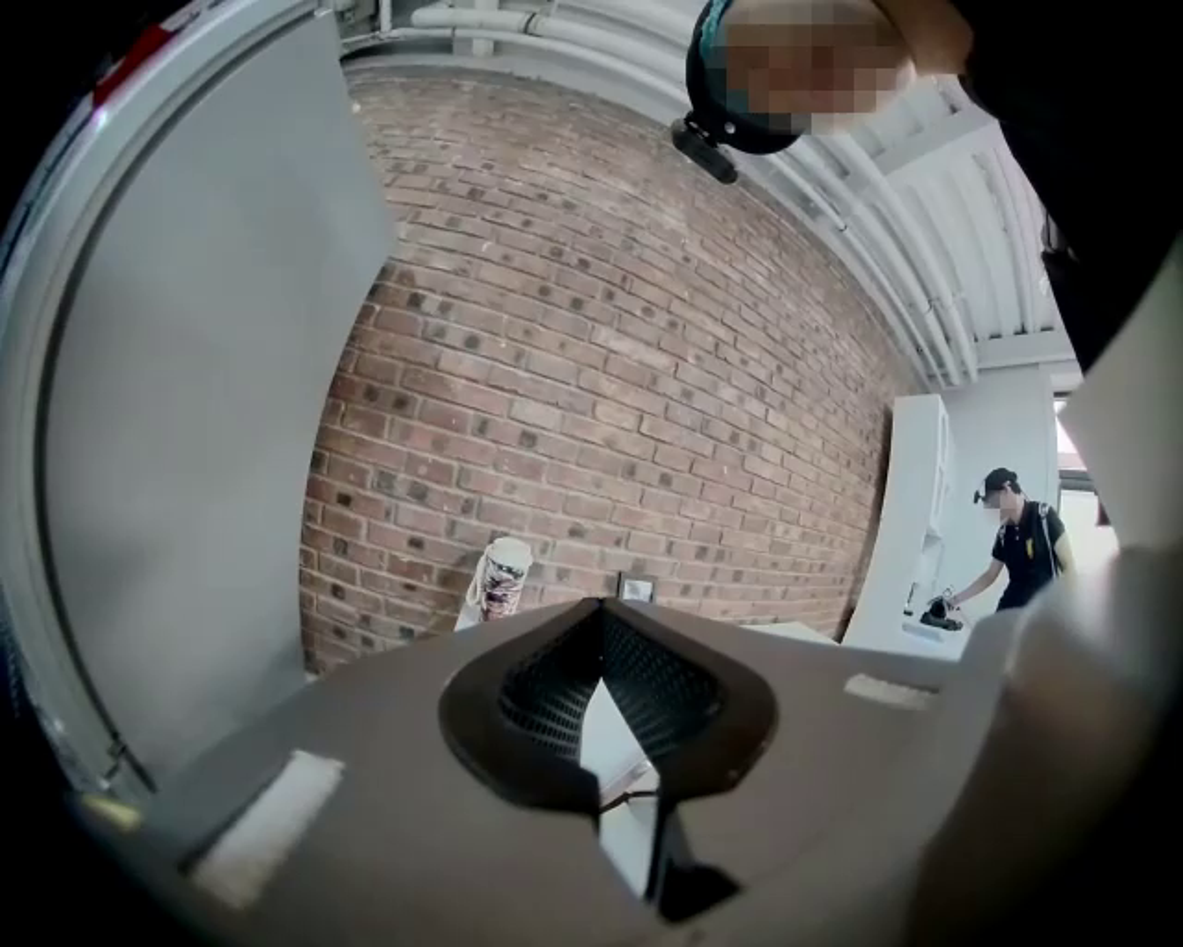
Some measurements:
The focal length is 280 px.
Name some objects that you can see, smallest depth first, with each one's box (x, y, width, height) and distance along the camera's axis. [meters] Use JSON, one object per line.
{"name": "white patterned paper cup", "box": [468, 536, 64, 85], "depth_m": 0.475}
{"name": "small black picture frame", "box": [617, 572, 39, 31], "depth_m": 0.656}

